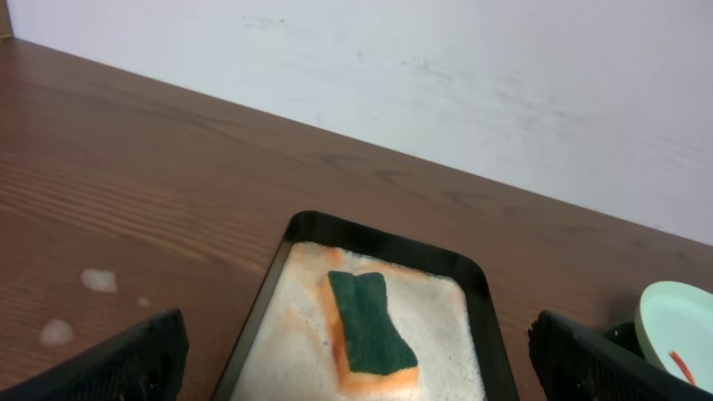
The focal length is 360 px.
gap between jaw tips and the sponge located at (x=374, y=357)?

0.169 meters

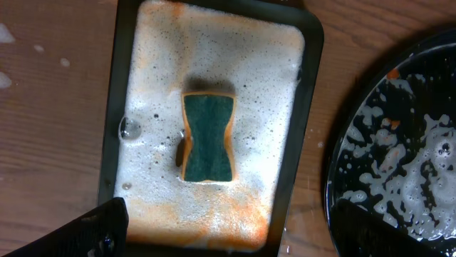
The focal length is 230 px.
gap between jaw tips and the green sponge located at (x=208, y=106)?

0.141 meters

